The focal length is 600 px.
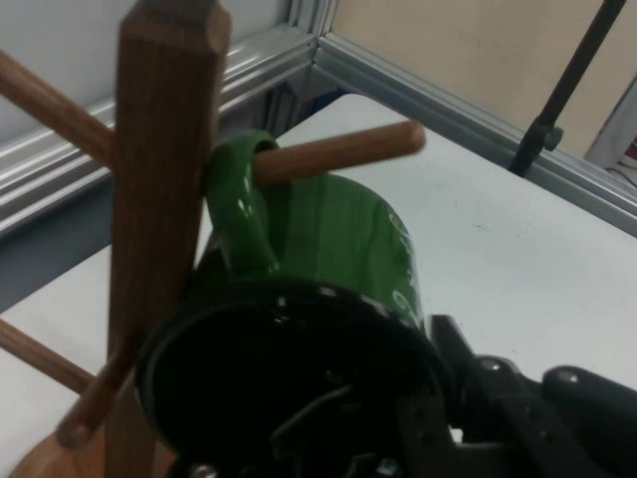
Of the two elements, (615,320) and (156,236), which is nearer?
(156,236)

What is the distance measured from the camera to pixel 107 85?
28.63 inches

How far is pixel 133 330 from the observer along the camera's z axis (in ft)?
0.639

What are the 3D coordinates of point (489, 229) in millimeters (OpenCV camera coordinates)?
(190, -10, 675)

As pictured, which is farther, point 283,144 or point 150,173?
point 283,144

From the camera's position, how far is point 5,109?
0.629 m

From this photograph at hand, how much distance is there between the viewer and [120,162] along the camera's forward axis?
0.154 meters

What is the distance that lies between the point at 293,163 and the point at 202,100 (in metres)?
0.028

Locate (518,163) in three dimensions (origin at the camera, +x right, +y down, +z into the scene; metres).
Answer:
(0.273, -0.102, 0.830)

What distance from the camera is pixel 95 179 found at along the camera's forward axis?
0.785 m

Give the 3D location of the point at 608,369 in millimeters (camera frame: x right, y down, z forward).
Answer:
(266, 121, 559)

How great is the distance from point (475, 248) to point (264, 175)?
52.2cm

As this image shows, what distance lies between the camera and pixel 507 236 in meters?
0.674

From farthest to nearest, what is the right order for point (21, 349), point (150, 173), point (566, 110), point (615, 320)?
point (566, 110) > point (615, 320) > point (21, 349) > point (150, 173)

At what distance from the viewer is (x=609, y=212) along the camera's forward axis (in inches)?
35.86

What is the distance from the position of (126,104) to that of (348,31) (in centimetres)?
98.4

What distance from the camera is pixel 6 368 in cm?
41.6

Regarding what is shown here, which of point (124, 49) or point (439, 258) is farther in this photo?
point (439, 258)

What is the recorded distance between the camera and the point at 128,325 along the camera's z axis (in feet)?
0.636

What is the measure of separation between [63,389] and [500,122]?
78.1 centimetres

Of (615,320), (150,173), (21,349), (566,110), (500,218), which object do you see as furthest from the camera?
(566,110)

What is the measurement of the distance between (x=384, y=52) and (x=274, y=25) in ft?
0.638

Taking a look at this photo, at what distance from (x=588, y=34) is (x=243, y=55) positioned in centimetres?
47.2
